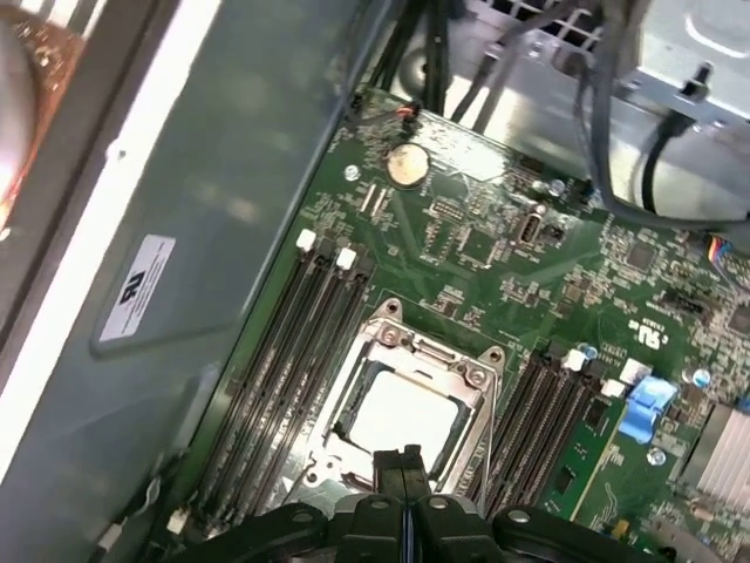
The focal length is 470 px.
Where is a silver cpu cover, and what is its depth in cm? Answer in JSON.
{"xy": [407, 389], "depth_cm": 22.2}
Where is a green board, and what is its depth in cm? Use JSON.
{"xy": [477, 287], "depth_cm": 22.9}
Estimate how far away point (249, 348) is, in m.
0.232
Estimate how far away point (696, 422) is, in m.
0.226
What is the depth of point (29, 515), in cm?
12.2
